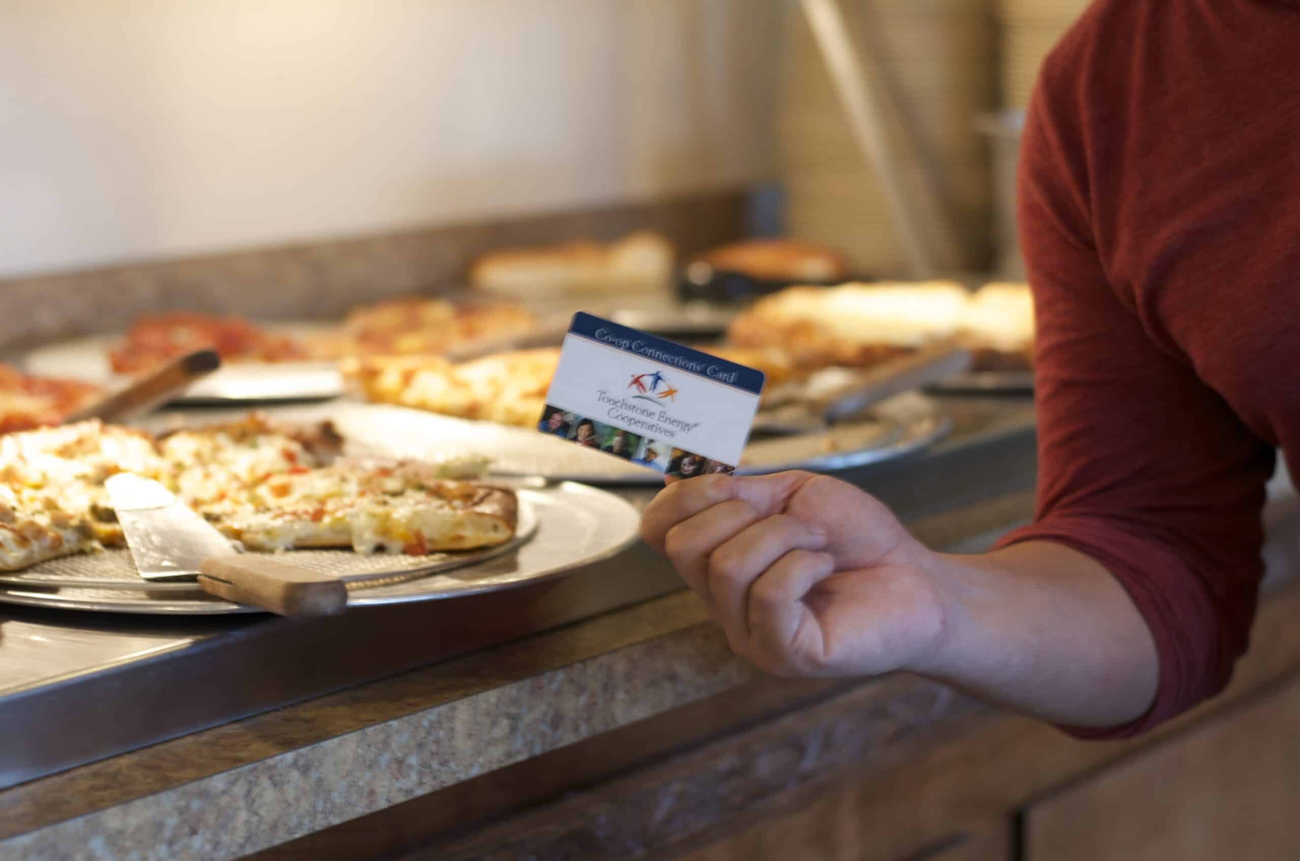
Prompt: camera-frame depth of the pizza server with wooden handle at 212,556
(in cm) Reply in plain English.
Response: Maybe 106.7 cm.

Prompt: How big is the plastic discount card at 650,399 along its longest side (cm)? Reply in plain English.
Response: Best guess, 9.0 cm.

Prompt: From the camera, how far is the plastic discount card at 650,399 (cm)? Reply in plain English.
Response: 99.4 cm, roughly.

